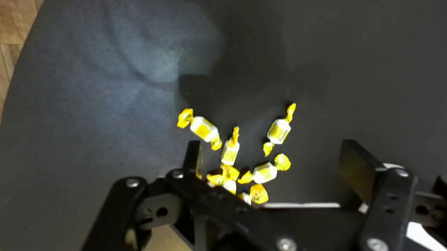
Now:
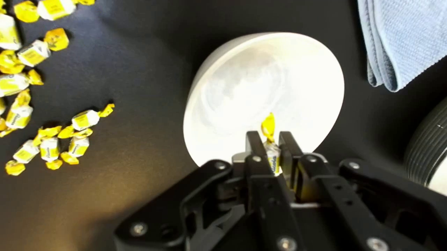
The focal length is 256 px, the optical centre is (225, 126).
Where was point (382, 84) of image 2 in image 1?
out of view
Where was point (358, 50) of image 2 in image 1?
out of view
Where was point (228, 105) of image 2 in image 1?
hidden
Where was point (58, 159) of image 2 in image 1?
out of view
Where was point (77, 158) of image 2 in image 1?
out of view
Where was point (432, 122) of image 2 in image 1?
out of view
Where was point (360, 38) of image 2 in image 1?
out of view
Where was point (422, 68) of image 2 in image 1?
out of view
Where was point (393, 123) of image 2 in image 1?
out of view
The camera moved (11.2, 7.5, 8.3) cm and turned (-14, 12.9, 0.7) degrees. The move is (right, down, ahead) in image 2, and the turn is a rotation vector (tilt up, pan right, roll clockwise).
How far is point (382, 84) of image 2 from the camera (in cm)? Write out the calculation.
In image 1: out of view, so can't triangulate
Estimated depth ~ 38.1 cm
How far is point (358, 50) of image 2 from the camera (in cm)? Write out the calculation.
In image 1: out of view, so can't triangulate
Estimated depth ~ 33.2 cm
